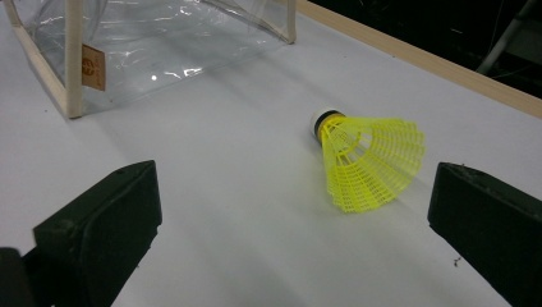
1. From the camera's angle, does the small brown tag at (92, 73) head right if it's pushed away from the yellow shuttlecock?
No
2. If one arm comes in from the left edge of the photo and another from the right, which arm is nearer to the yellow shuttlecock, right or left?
Right
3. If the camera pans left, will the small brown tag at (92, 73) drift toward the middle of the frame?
Yes
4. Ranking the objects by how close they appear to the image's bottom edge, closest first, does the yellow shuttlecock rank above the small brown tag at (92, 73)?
Yes
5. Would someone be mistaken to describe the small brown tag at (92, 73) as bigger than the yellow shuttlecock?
Yes
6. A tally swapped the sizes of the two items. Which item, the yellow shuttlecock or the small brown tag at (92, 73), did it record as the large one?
The small brown tag
